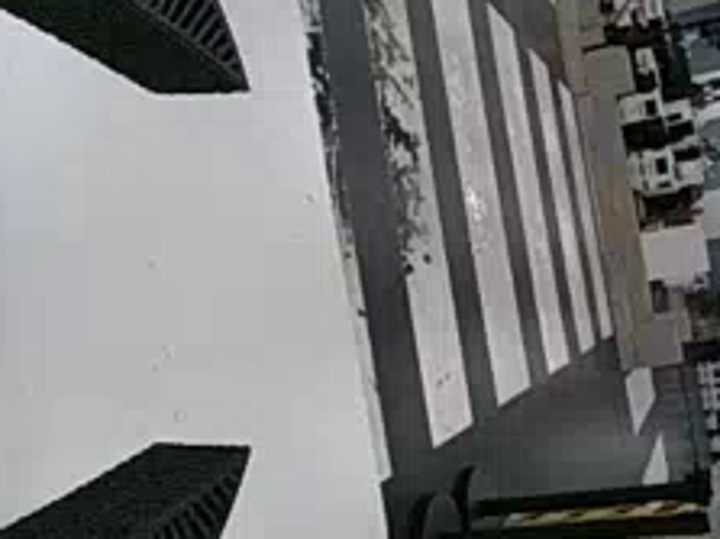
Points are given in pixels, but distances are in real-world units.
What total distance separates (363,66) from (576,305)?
2.95 meters

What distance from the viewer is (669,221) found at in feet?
29.44

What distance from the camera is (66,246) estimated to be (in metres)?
0.39

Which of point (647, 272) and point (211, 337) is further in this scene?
point (647, 272)

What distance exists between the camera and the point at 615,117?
7820 mm

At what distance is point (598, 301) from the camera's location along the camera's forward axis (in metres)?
5.63

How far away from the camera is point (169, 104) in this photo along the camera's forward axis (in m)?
0.48

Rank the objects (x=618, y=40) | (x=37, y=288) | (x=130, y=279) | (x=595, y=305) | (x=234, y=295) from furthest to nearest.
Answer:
1. (x=618, y=40)
2. (x=595, y=305)
3. (x=234, y=295)
4. (x=130, y=279)
5. (x=37, y=288)

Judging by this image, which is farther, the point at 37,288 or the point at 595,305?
the point at 595,305

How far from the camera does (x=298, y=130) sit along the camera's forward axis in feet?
1.97

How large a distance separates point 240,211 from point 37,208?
0.508 ft

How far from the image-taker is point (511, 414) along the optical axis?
10.546ft

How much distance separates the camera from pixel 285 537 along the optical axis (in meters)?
0.50

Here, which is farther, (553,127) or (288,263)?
(553,127)

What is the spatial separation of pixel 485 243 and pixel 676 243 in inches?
225.50

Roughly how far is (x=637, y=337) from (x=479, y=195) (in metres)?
3.66

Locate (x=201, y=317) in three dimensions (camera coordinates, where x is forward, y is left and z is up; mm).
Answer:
(468, 96, -30)

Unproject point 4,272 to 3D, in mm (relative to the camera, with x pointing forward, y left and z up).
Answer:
(363, 162, -1)

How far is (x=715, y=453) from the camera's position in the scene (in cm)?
1221.7

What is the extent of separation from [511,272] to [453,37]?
1219mm

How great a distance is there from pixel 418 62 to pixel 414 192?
2.088 ft

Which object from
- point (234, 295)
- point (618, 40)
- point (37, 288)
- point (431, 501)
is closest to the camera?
point (37, 288)

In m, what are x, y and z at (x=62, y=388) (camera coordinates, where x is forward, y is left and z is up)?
(0.377, 0.142, -0.059)
